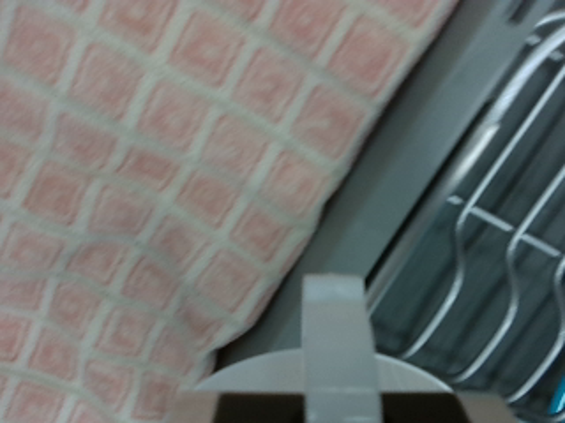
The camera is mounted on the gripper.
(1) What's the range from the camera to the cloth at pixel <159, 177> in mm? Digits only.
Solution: 182
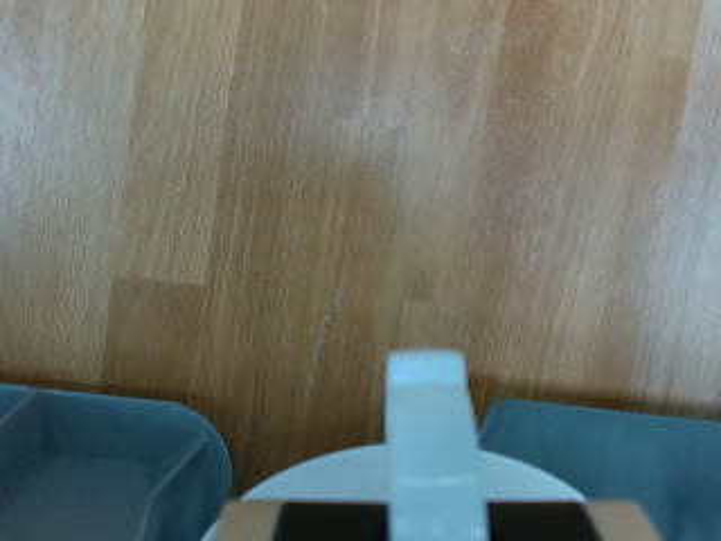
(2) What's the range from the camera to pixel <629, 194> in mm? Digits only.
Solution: 232
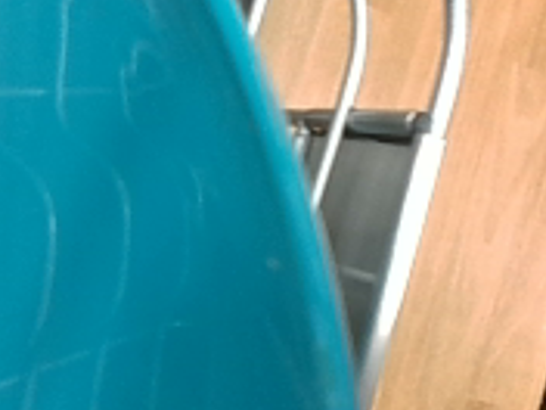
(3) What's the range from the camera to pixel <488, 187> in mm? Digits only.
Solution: 359
